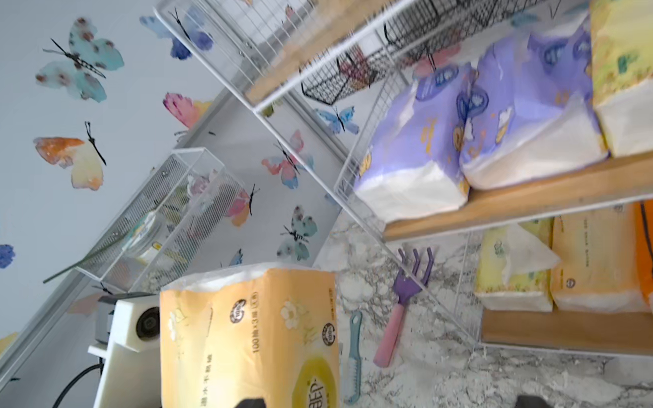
- Distance of the point at <13, 207> from the lens? No need to be exact. Don't use digits.
- Sixty-six centimetres.
- Camera distance of the point at <114, 321>? No need to be exact. Don't use digits.
- Twenty-two centimetres.
- the depth at the point at <274, 380>? No need to be exact. Don't use digits.
- Fourteen centimetres.
- Tell me the distance between the camera and the point at <30, 70>. No need to be exact. Don't use digits.
- Sixty-nine centimetres.
- Which of the point at <389, 131> or the point at <223, 0> is the shorter distance from the camera?
- The point at <389, 131>.
- Determine whether the point at <584, 62> is located at a distance greater than 10 centimetres from the camera. Write 1 for yes and 0 for no.
- 1
